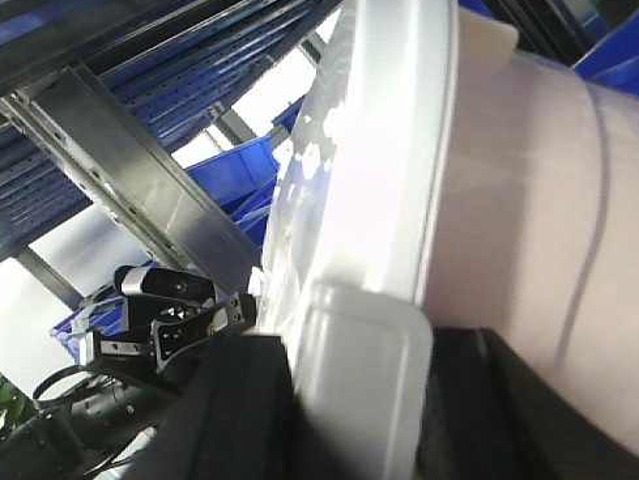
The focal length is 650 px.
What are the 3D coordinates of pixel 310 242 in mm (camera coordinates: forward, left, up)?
(113, 2, 0)

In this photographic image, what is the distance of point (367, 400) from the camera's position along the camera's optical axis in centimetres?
9.2

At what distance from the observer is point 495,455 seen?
3.14 inches

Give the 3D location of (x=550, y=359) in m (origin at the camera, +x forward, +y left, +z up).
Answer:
(0.114, -0.040, -0.021)

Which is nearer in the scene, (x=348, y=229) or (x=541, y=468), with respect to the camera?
(x=541, y=468)

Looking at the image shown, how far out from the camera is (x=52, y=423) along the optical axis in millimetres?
499

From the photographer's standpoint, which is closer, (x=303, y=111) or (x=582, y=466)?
(x=582, y=466)

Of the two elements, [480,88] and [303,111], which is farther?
[303,111]

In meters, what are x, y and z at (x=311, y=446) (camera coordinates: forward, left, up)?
(0.092, 0.001, -0.029)

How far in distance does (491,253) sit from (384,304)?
0.028 m

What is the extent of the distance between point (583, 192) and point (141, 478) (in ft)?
0.272

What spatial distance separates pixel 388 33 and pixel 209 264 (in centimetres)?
59.6

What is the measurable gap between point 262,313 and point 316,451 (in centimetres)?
8.9

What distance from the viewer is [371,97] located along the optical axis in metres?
0.106

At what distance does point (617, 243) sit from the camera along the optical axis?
113 millimetres

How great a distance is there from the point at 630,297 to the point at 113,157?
1.966ft

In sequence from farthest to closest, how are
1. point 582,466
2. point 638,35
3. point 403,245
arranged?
1. point 638,35
2. point 403,245
3. point 582,466

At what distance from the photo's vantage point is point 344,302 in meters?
0.092

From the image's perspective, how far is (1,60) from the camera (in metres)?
0.521

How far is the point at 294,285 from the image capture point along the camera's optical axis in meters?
0.123

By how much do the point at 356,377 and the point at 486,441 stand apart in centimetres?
1.9

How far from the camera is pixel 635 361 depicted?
11.3 centimetres

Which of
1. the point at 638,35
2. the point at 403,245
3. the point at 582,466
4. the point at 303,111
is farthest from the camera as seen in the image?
the point at 638,35
